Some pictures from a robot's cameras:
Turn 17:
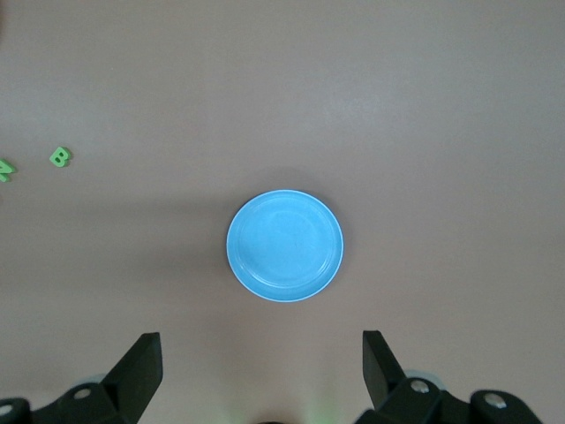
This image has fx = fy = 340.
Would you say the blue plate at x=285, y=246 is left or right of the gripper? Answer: right
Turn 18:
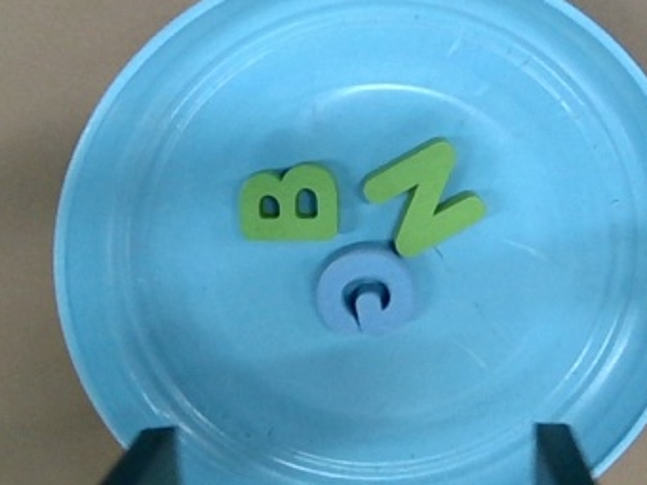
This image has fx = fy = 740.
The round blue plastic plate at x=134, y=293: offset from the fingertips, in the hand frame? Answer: left 7.4cm / up 1.6cm / forward 7.3cm
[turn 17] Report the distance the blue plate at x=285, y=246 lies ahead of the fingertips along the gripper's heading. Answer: 42.9cm
